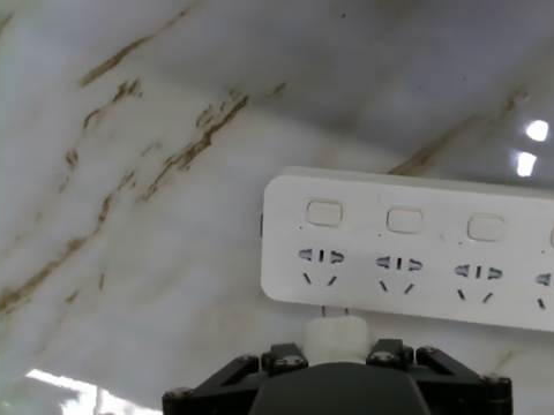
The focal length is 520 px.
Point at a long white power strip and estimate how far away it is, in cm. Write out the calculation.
Location: (491, 254)
Endpoints: (456, 319), (470, 182)
Size in the image = √((470 - 456)² + (319 - 182)²) = 138 px
Actual size ≈ 7.6 cm
Depth = focal length · actual size / size in the image = 520 · 7.6 / 138 = 28.6 cm
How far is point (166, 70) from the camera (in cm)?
28.6
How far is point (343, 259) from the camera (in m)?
0.282
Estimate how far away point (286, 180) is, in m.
0.271
